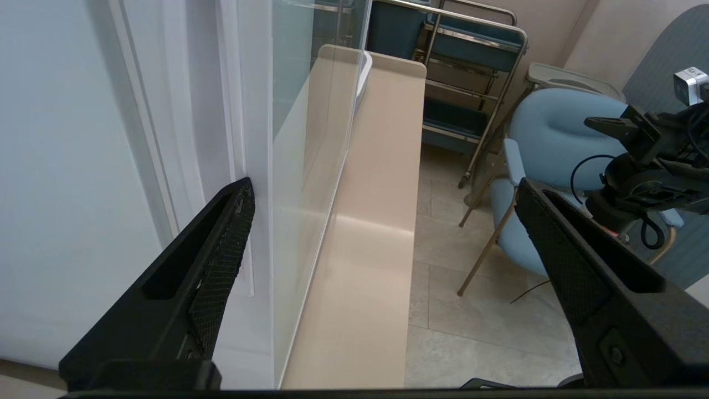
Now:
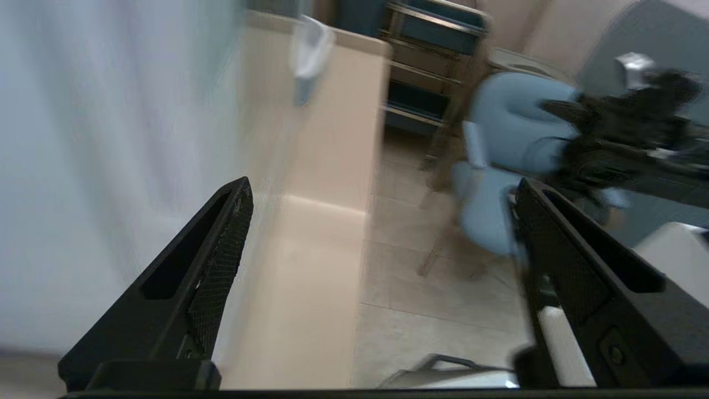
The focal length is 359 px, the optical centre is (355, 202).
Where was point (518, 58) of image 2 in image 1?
[560, 73]
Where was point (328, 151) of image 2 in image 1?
[372, 172]
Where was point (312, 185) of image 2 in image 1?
[358, 206]
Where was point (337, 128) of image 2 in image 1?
[379, 149]
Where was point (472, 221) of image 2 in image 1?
[512, 240]
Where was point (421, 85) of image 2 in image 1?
[457, 102]
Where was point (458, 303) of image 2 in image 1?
[499, 326]
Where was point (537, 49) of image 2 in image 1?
[579, 63]
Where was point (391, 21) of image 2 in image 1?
[429, 41]
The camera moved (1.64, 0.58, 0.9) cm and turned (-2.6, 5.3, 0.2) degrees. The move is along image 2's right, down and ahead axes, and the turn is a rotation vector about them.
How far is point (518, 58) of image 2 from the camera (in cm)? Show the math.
Same point in image 1: (560, 73)
Lens distortion: small
With the camera's turn undone = (560, 73) rotated by (2.6, -5.3, -0.2) degrees = (521, 60)
Shift in x = 521 - 518 = 3 px, too small to triangulate
Estimated depth ≈ 181.8 cm
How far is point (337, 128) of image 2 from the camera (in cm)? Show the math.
Same point in image 1: (379, 149)
Lens distortion: small
With the camera's turn undone = (379, 149) rotated by (2.6, -5.3, -0.2) degrees = (346, 132)
Shift in x = 346 - 337 = 9 px, too small to triangulate
Estimated depth ≈ 62.2 cm
